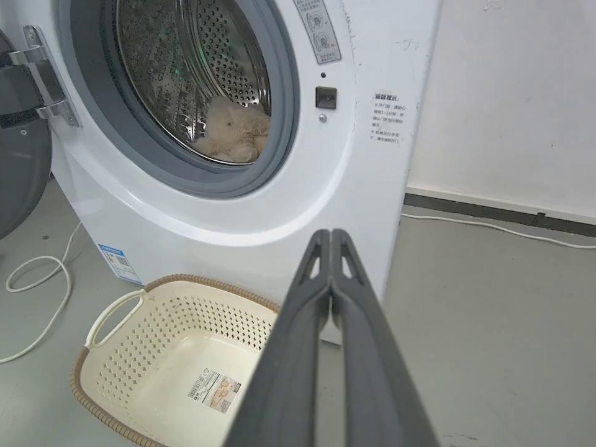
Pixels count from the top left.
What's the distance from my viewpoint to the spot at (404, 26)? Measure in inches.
The depth is 10.5 inches.
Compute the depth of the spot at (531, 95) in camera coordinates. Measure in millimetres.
I'd estimate 663 millimetres.
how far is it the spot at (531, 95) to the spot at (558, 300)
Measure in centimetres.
Roughly 47.7 centimetres.
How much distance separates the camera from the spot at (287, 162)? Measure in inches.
Maybe 16.3 inches.
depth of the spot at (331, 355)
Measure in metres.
The camera is 0.590 metres from the spot at (331, 355).
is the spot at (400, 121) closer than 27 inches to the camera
yep
